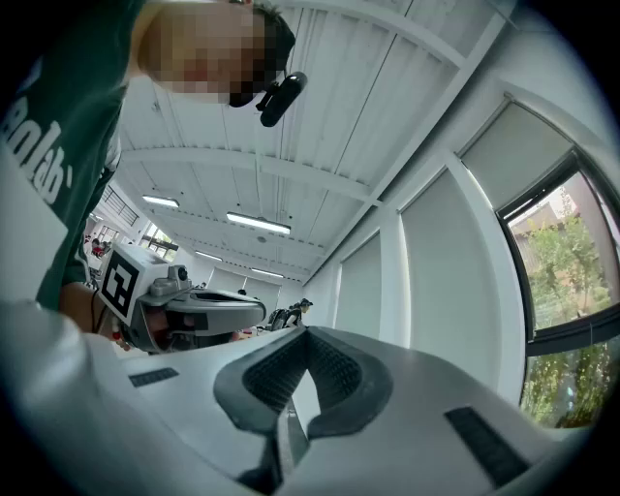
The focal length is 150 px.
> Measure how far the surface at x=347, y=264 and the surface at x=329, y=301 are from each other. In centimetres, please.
Around 77cm.
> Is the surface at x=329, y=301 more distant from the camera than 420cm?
No.
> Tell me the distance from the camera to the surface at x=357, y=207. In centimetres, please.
Around 204cm.
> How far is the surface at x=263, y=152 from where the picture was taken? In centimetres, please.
Around 149cm.
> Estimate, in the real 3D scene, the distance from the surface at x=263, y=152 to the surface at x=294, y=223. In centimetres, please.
Around 136cm.
